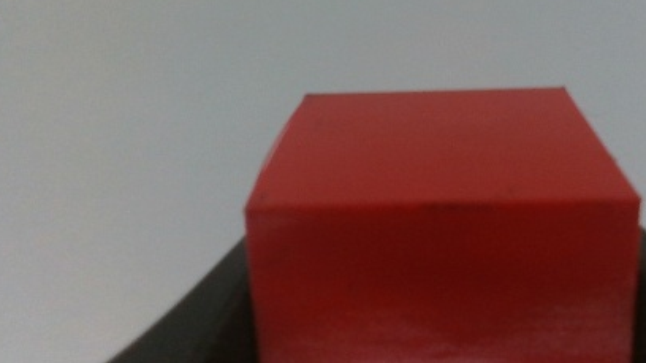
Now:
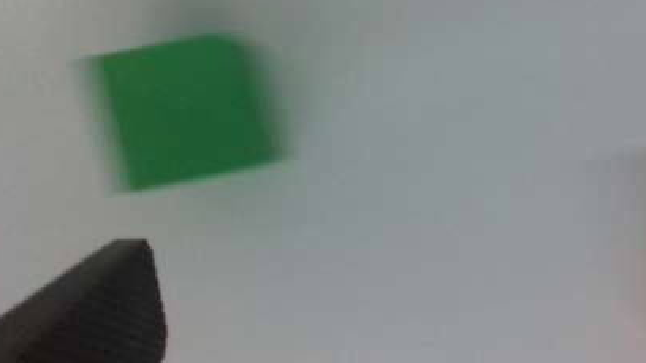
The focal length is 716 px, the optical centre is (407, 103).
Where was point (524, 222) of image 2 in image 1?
out of view
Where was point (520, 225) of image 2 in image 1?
out of view
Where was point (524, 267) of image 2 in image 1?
out of view
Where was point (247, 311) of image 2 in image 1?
out of view
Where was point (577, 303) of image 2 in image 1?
out of view
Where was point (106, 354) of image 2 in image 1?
on the gripper
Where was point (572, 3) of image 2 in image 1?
out of view
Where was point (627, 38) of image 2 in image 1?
out of view
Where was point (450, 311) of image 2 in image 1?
out of view
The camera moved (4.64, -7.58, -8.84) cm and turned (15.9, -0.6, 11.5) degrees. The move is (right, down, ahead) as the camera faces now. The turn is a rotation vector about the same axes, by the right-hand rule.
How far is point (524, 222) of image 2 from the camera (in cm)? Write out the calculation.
Match in image 1: out of view, so can't triangulate
Depth ~ 29.6 cm
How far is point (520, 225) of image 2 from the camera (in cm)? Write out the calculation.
Match in image 1: out of view, so can't triangulate
Depth ~ 29.6 cm
